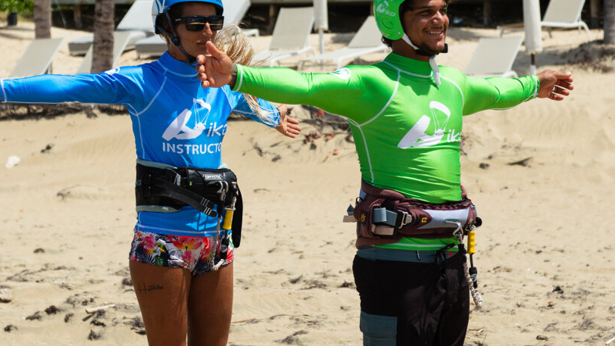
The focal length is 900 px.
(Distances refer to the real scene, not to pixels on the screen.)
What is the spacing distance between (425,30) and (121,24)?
16.8m

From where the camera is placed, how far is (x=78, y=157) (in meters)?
12.7

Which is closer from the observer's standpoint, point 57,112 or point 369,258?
point 369,258

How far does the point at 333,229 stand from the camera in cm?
930

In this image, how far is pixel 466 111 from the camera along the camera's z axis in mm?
3579

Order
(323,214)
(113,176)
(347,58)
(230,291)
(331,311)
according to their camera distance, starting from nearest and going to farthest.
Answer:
(230,291) < (331,311) < (323,214) < (113,176) < (347,58)

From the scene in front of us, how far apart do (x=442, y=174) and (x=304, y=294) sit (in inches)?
149

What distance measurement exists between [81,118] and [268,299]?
7.78 m

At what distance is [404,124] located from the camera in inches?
126

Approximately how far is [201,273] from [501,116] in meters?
9.38

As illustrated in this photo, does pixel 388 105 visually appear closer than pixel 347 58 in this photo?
Yes

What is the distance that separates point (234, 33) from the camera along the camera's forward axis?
3861 mm

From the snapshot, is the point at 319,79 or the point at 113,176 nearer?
the point at 319,79

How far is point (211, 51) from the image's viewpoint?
9.34 ft

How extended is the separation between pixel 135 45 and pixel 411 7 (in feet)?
46.4

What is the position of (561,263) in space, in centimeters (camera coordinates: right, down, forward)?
(219, 78, 778)

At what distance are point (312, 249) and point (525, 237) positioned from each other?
2.08 meters

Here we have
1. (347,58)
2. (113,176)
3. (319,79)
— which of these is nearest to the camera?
(319,79)

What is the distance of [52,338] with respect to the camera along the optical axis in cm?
610

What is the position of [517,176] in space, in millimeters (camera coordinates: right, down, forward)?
(2579, 46, 11042)

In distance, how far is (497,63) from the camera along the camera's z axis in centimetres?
1414

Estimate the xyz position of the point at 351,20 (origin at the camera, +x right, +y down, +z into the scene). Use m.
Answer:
(1.07, -3.75, 22.14)

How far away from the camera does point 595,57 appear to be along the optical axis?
15.6m
